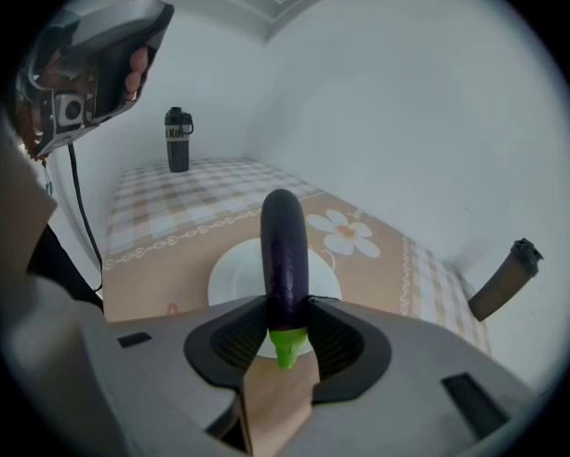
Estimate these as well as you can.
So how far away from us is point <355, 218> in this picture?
around 40.1 cm
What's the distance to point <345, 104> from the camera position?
around 36.3 cm
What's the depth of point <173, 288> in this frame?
around 14.7 cm
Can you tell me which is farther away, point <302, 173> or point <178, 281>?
point <302, 173>
